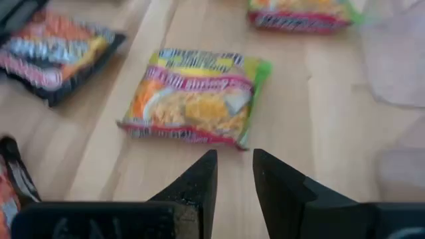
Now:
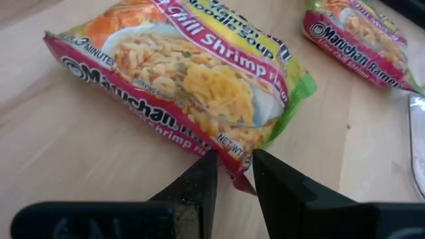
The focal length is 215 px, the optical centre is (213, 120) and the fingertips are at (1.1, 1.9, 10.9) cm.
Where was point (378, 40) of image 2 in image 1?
[307, 3]
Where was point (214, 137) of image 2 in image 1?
[213, 131]
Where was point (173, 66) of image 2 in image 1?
[178, 108]
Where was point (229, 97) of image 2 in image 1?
[211, 109]
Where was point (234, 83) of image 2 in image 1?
[211, 100]
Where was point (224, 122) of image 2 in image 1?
[214, 122]
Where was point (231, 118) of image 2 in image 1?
[217, 119]
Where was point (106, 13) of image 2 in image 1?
[135, 99]
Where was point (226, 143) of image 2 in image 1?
[220, 131]
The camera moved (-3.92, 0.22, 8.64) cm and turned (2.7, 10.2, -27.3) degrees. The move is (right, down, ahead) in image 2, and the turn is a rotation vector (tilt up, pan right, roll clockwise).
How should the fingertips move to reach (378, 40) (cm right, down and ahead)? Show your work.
Same point in image 1: (307, 3)
Lens distortion: small
Without the rotation = (307, 3) rotated by (-2.7, -10.2, 27.3) degrees = (300, 66)
Shift in x = 300 − 378 = -78 px
Pixels from centre = 300 − 213 = 87 px
Depth = (focal length × move right − pixels from centre × move ahead) ÷ shift = (215 × (-3.92) − 87 × 8.64) ÷ (-78) = (-842.8 − 751.68) ÷ (-78) = -1594.48 ÷ (-78) = 20.4 cm
Right of the camera ≈ 16.0 cm
Down from the camera ≈ -7.8 cm
Offset = (right, down, depth) − fingertips = (16.0, -7.8, 20.4) − (1.1, 1.9, 10.9) = (14.9, -9.7, 9.5) cm
Between the fingers? no
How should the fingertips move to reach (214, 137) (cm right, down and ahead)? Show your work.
Same point in image 1: (213, 131)
Lens distortion: small
Without the rotation = (213, 131) rotated by (-2.7, -10.2, 27.3) degrees = (168, 131)
Shift in x = 168 − 214 = -46 px
Pixels from centre = 168 − 213 = -45 px
Depth = (focal length × move right − pixels from centre × move ahead) ÷ shift = (215 × (-3.92) − (-45) × 8.64) ÷ (-46) = (-842.8 − (-388.8)) ÷ (-46) = -454 ÷ (-46) = 9.9 cm
Right of the camera = (x − centre x) × depth ÷ focal length = (214 − 213) × 9.9 ÷ 215 = 0.0 cm
Down from the camera = (y − centre y) × depth ÷ focal length = (137 − 120) × 9.9 ÷ 215 = 0.8 cm
Offset = (right, down, depth) − fingertips = (0.0, 0.8, 9.9) − (1.1, 1.9, 10.9) = (-1.1, -1.1, -1.0) cm
Between the fingers? maybe
